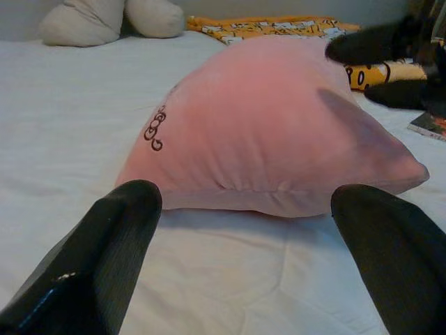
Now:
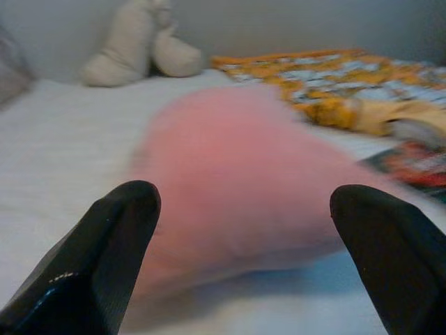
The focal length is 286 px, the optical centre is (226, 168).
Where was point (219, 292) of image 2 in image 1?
hidden
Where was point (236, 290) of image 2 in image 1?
hidden
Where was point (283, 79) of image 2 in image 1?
hidden
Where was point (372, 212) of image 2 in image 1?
on the gripper
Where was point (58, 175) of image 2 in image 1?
[93, 149]
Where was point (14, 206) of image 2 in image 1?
[62, 188]
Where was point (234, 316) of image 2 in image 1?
hidden
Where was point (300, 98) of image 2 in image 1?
hidden
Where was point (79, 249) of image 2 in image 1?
on the gripper
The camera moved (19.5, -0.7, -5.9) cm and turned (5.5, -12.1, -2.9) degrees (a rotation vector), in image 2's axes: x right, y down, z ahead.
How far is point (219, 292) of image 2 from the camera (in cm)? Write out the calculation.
Same point in image 1: hidden, so can't triangulate
Estimated depth ~ 28.9 cm
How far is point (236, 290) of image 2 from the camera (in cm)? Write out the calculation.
Same point in image 1: hidden, so can't triangulate
Estimated depth ~ 28.9 cm
